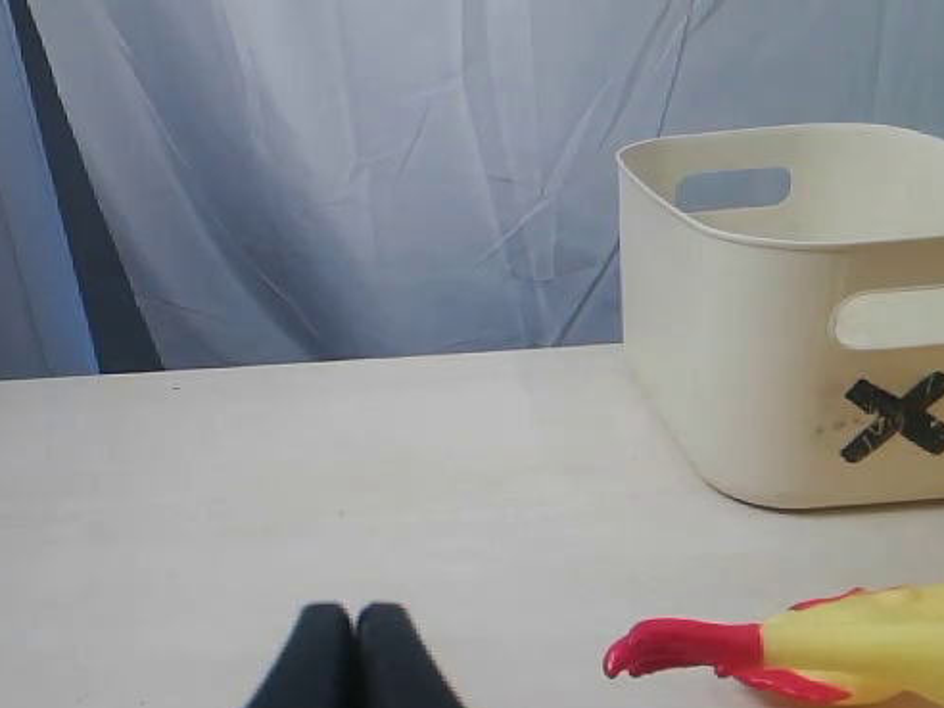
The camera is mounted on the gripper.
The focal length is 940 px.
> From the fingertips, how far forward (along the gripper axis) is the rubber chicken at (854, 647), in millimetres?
Around 205 millimetres
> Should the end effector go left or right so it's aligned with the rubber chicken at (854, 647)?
Right
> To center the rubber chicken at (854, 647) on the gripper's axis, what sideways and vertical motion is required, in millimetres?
Right by 188 millimetres, down by 135 millimetres
